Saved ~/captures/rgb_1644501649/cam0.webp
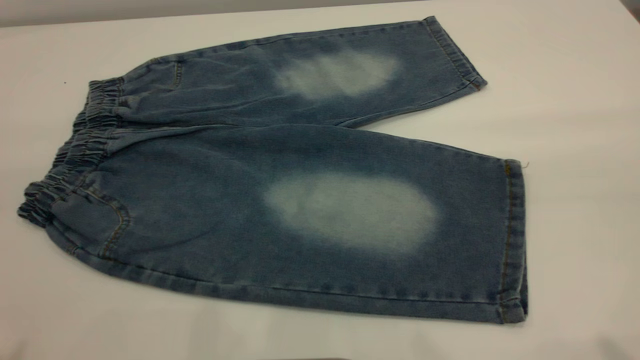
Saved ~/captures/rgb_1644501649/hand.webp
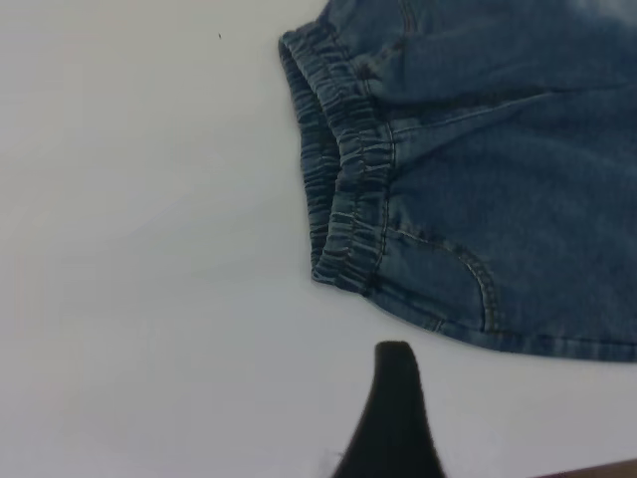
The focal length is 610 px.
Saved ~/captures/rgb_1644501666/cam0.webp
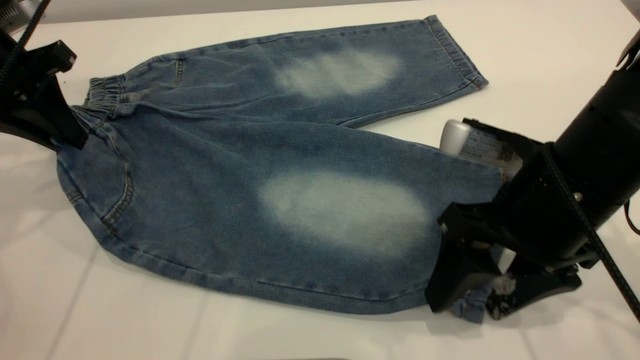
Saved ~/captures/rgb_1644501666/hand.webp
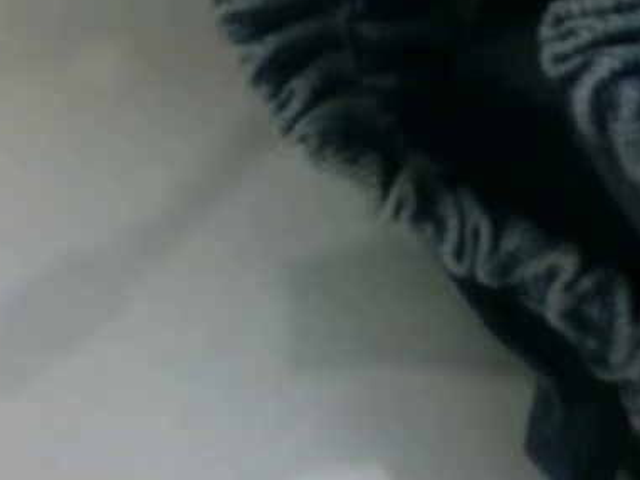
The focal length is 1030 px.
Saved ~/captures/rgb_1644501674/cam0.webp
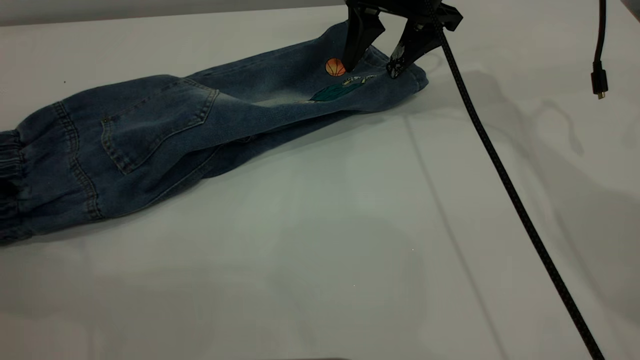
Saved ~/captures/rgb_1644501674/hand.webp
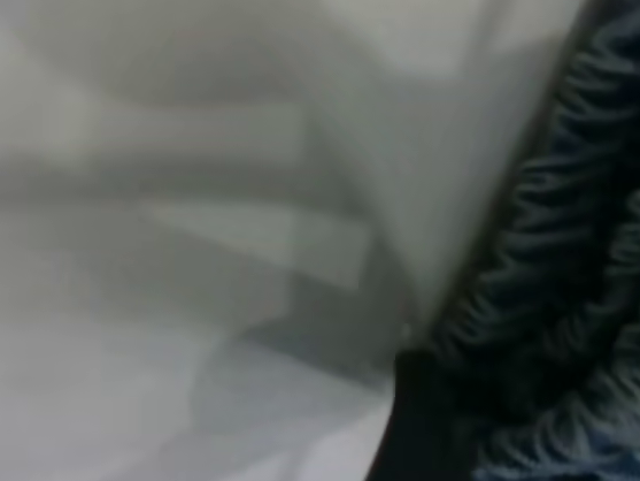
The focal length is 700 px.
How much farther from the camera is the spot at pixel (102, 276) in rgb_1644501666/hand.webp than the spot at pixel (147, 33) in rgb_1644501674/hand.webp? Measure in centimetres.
7.5 centimeters
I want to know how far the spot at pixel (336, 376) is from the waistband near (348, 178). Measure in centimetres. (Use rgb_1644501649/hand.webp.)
14.5 centimeters
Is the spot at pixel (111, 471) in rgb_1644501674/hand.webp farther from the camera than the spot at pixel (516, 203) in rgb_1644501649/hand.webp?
no
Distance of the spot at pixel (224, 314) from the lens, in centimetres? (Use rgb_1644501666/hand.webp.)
16.1 centimeters
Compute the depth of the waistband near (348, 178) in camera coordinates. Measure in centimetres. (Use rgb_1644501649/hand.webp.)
45.3 centimeters
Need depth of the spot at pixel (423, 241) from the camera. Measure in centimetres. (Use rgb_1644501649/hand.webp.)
44.1 centimeters
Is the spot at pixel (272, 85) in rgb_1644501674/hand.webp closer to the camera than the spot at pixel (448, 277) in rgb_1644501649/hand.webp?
yes
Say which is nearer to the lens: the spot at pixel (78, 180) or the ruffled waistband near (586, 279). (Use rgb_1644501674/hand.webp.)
the spot at pixel (78, 180)
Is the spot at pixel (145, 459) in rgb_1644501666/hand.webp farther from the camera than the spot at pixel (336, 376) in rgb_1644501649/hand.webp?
no
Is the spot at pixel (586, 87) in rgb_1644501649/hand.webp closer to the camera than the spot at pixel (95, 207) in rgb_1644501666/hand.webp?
no
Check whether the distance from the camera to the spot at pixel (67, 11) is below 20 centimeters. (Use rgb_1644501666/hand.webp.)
yes
